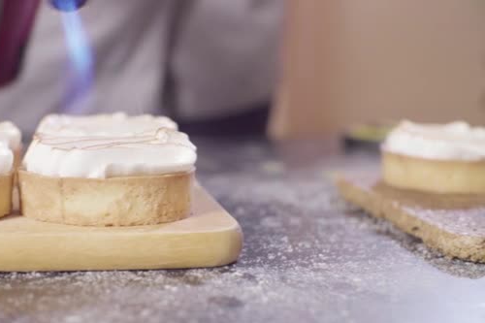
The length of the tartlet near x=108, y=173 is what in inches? Around 3.2 inches
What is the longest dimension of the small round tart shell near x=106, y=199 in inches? Around 3.1 inches
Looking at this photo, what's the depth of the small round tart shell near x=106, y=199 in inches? Around 18.6 inches
